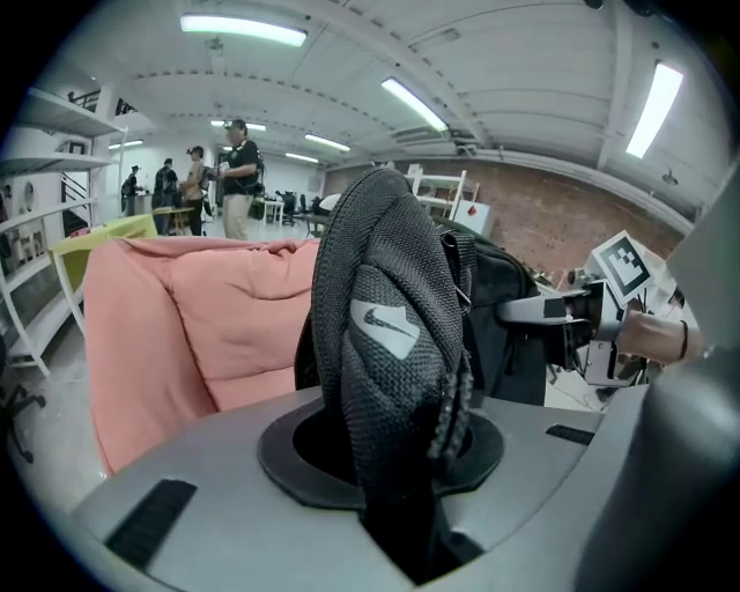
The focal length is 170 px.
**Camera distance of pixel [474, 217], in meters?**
2.51

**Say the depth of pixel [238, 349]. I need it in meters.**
0.22

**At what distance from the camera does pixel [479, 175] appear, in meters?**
2.76

